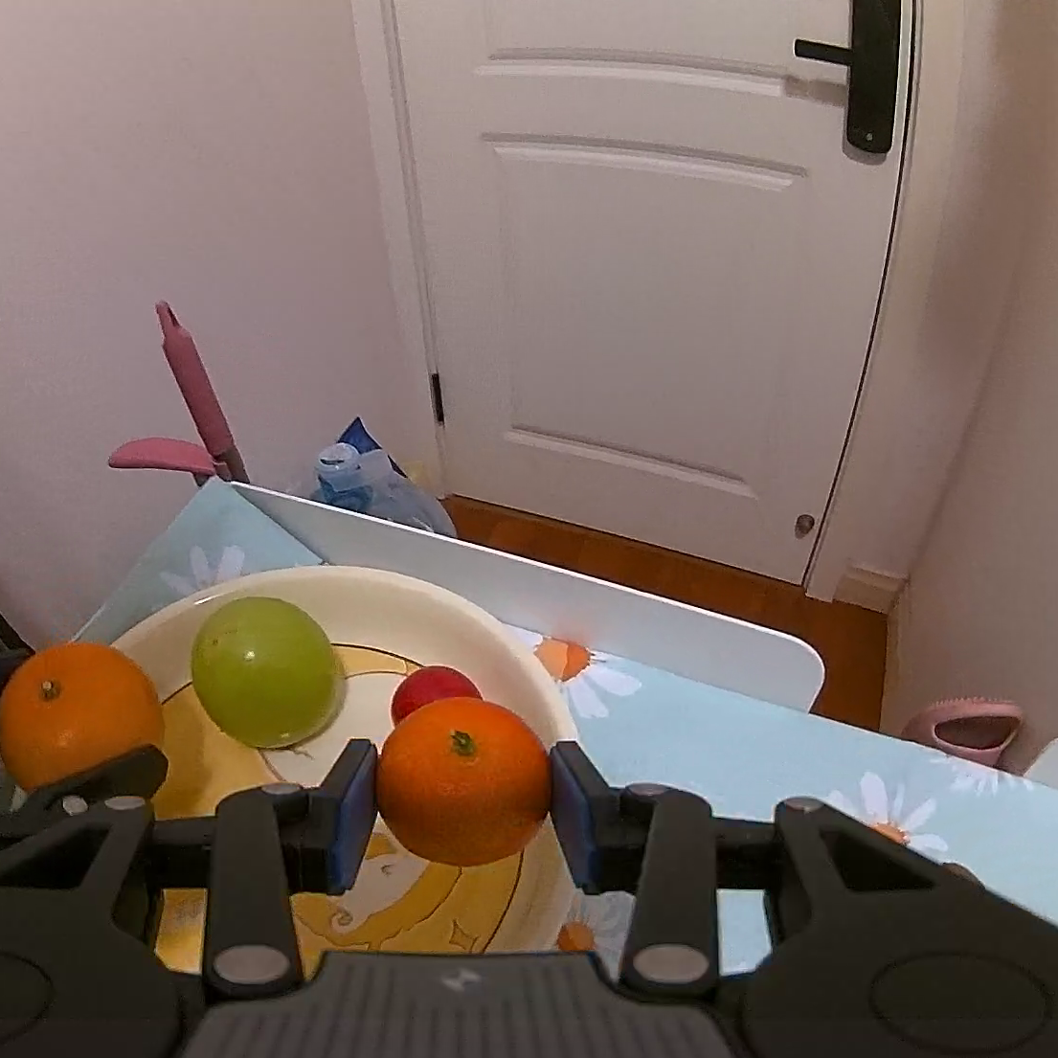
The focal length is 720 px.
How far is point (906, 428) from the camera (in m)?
0.951
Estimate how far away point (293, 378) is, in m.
1.058
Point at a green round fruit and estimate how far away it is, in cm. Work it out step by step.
Pixel: (265, 667)
Edge pixels: (230, 601), (299, 741)
Apparent span = sqrt((299 - 230)^2 + (741 - 601)^2) = 156 px
Real span: about 5.5 cm
Distance = focal length * real span / apparent span = 720 * 5.5 / 156 = 25.4 cm
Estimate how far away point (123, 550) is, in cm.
84.3
